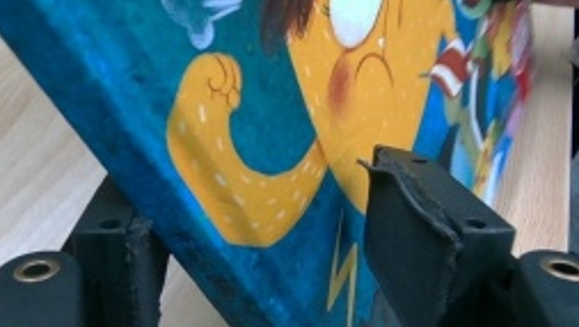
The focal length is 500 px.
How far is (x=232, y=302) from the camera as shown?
0.10 m

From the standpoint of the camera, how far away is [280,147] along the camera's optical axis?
0.09 meters

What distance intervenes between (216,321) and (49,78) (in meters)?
0.13

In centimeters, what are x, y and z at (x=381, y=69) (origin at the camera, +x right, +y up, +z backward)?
(2.3, 2.4, -13.2)

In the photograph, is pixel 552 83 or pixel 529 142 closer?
pixel 529 142

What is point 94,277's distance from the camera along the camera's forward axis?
0.07 meters

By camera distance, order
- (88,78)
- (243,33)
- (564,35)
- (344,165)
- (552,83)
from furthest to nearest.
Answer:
(564,35), (552,83), (344,165), (243,33), (88,78)

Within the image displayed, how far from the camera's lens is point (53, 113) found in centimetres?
23.5

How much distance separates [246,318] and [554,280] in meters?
0.06

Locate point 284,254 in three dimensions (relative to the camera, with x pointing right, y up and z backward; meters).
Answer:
(-0.001, -0.019, -0.102)

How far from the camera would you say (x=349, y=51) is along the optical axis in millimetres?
113

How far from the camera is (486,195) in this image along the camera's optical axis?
0.24m

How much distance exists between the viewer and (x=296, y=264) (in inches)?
4.16

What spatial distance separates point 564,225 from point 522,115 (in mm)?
88

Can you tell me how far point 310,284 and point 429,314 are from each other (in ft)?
0.10

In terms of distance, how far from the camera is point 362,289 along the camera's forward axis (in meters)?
0.13

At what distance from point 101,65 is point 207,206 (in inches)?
1.07

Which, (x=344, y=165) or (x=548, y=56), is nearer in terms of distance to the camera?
(x=344, y=165)

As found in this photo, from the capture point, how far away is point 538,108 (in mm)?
327

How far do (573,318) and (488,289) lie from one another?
1.6cm

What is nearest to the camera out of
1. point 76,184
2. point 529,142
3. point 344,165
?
point 344,165

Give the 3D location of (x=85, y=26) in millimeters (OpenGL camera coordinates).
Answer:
(-26, 18, -62)
